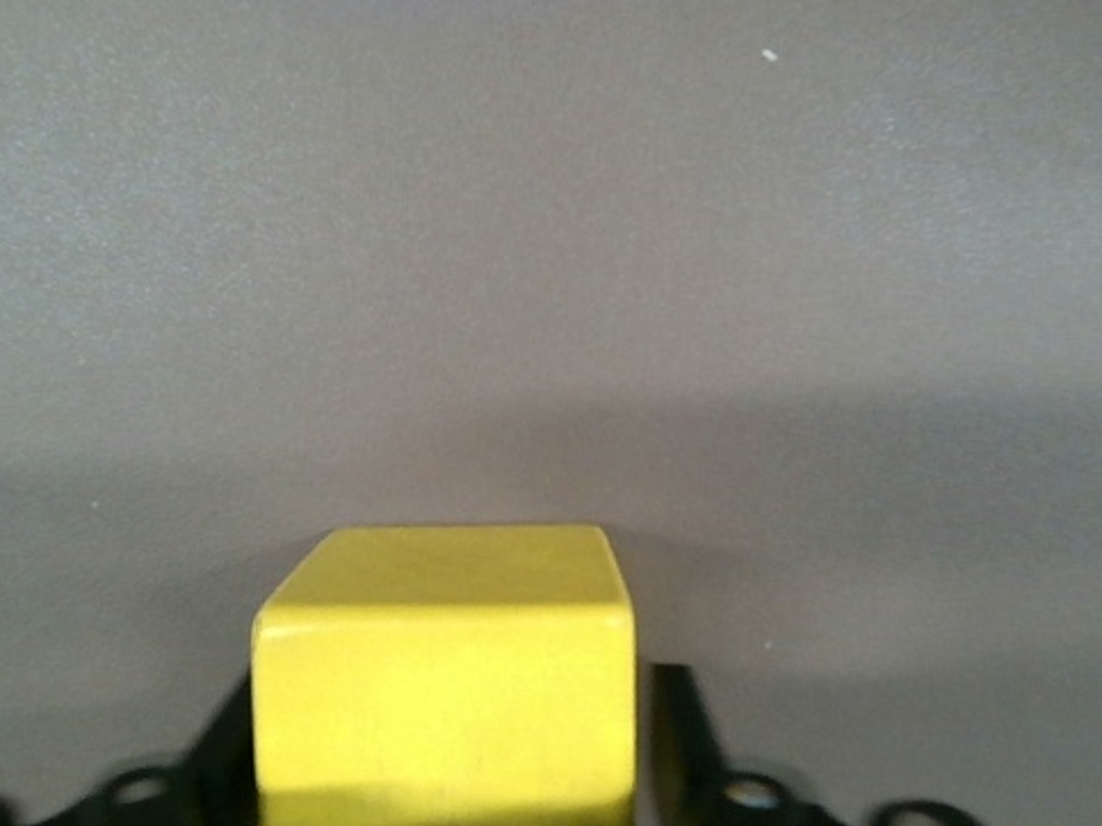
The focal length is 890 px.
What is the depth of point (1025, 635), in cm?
16.4
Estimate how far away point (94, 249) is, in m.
0.154
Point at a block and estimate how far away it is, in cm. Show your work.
Location: (443, 669)
Endpoints: (256, 727), (633, 727)
Size in pixels = 633 - 256 = 377 px
Real size: about 4.9 cm
Depth = focal length * real size / size in pixels = 890 * 4.9 / 377 = 11.6 cm
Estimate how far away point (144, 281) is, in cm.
15.5
